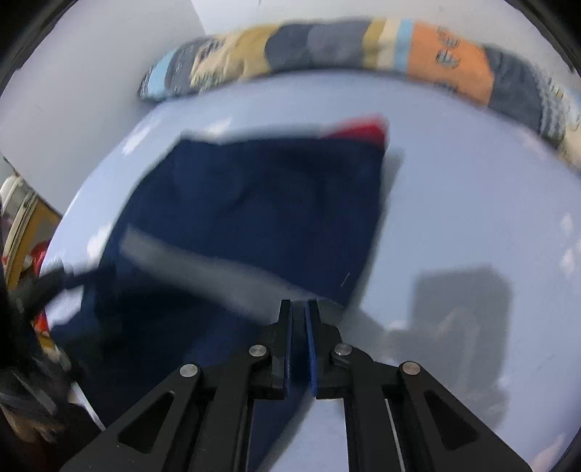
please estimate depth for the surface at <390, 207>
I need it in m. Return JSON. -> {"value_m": 0.191}
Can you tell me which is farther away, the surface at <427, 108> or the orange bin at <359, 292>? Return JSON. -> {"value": null}
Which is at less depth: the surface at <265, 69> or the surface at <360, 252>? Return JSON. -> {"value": "surface at <360, 252>"}
